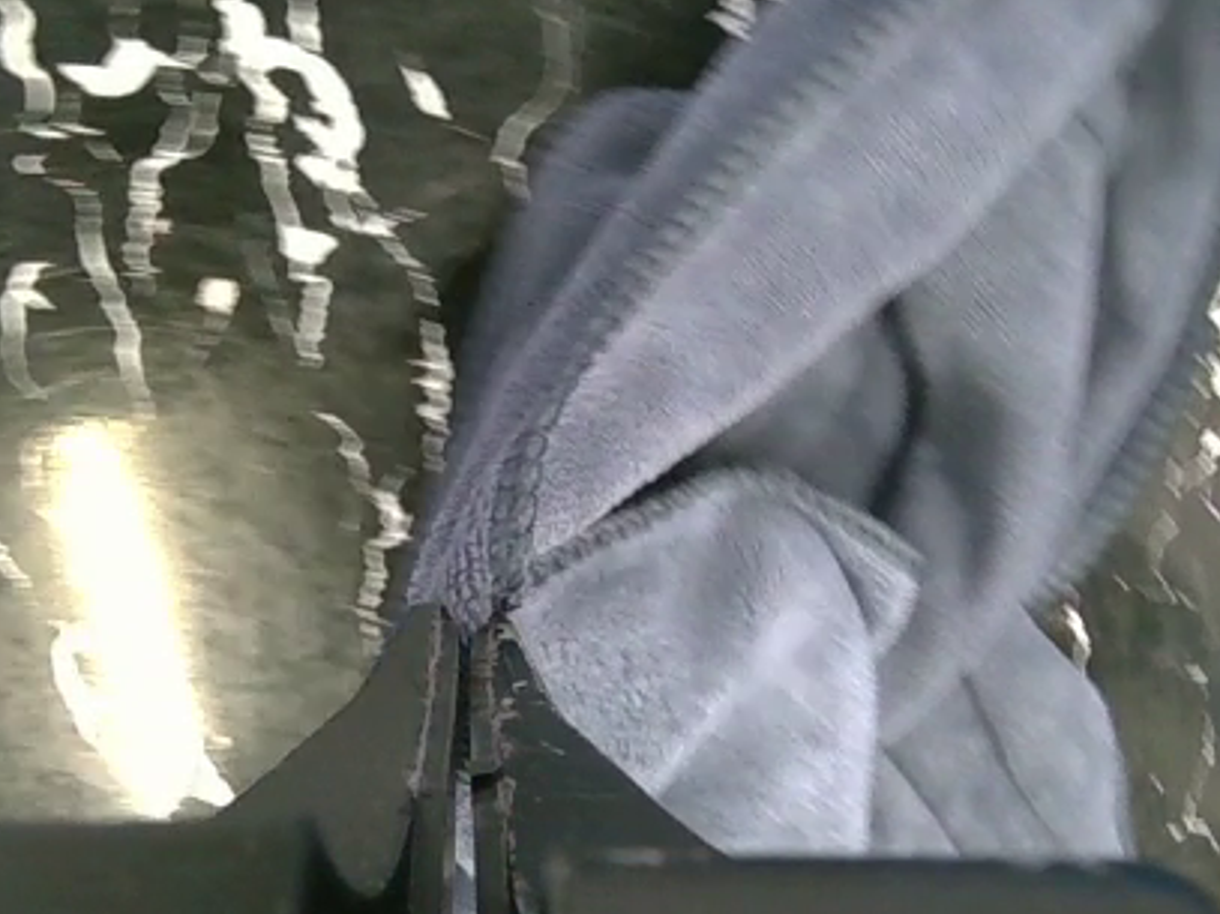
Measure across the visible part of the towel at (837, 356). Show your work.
True span ~ 14.7 cm
Endpoints: (484, 286), (1172, 424)
Apparent span = sqrt((1172 - 484)**2 + (424 - 286)**2) = 702 px
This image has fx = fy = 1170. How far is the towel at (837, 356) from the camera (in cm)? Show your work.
Depth = focal length * true span / apparent span = 1170 * 14.7 / 702 = 24.5 cm
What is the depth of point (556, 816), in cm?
8.2
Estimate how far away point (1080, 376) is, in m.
0.229
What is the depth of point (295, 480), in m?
0.249
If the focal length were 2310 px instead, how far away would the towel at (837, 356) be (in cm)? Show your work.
Depth = focal length * true span / apparent span = 2310 * 14.7 / 702 = 48.4 cm
